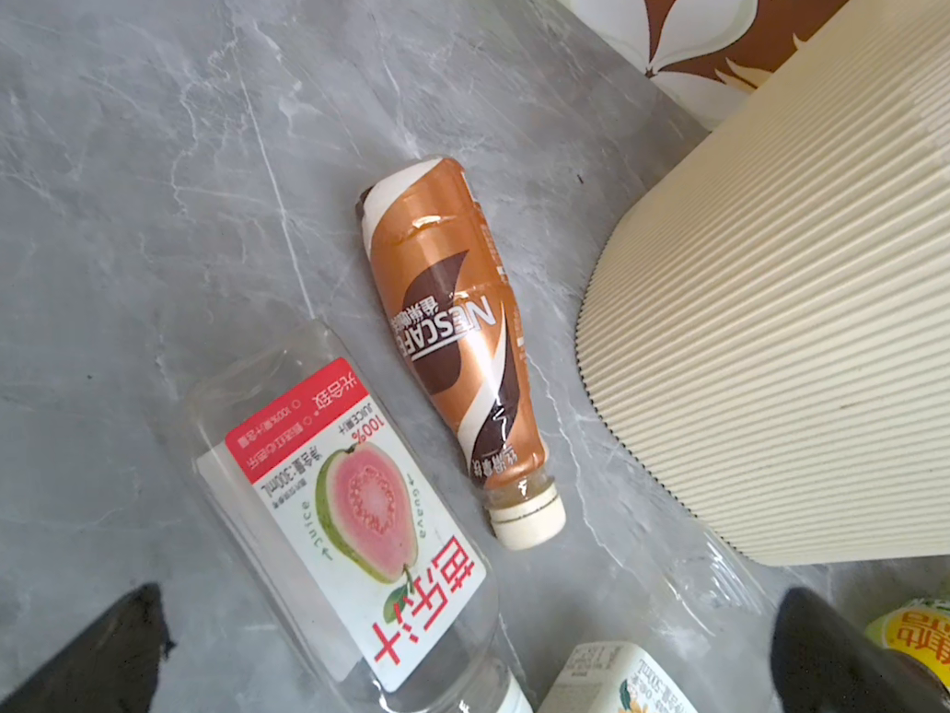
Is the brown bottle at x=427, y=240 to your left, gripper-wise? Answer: Yes
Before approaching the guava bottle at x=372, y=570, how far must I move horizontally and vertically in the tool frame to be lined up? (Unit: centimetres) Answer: left: 3.0, then down: 8.3
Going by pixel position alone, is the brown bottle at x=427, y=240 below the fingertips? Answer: No
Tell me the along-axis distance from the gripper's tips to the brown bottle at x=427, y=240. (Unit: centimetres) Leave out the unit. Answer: 18.1
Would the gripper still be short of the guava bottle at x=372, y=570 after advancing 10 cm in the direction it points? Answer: No
